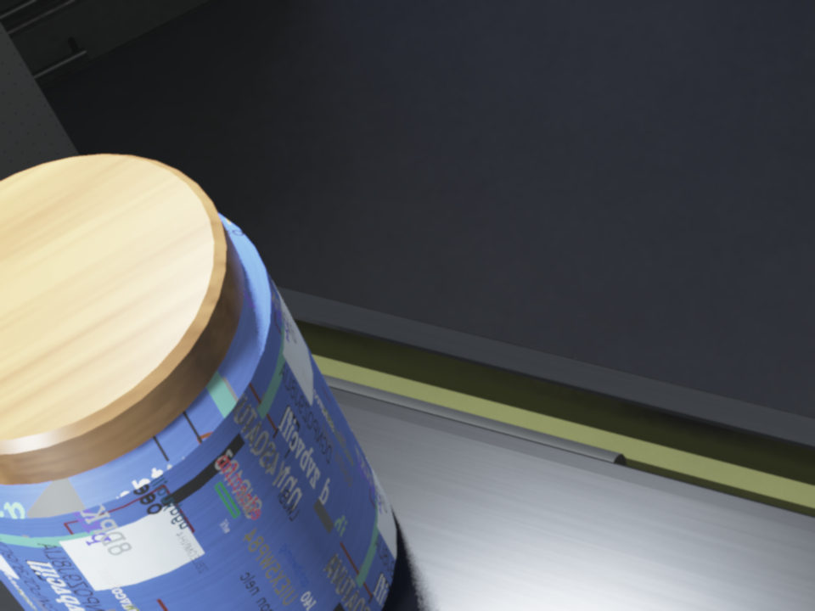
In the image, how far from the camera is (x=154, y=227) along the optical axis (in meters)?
0.48

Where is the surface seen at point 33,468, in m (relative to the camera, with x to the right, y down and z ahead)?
(-0.075, 0.033, 0.454)

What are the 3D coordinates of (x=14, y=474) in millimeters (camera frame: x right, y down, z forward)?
(-80, 34, 457)

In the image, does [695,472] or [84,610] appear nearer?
[84,610]

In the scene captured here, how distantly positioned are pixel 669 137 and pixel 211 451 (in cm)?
179.0

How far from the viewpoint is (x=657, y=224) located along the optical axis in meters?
2.15

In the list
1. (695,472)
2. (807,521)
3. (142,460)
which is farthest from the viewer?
(695,472)

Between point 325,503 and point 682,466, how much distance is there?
27.3cm

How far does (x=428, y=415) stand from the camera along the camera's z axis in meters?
0.59

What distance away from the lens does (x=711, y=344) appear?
204.5cm

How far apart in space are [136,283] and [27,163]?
0.86 metres

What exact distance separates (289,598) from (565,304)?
1.63 metres

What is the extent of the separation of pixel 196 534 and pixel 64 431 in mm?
43

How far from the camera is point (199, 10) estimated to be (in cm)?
255.2

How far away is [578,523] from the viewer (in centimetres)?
54.4

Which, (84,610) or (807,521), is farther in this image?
(807,521)

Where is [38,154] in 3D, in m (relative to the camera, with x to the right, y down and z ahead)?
(-0.215, -0.088, 1.314)

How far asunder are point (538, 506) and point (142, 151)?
192.0cm

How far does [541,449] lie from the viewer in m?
0.58

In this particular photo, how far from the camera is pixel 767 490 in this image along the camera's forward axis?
739 millimetres

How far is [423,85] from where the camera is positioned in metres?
2.37

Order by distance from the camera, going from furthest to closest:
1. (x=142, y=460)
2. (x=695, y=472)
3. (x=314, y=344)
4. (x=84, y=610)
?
(x=314, y=344), (x=695, y=472), (x=84, y=610), (x=142, y=460)

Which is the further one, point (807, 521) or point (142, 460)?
point (807, 521)
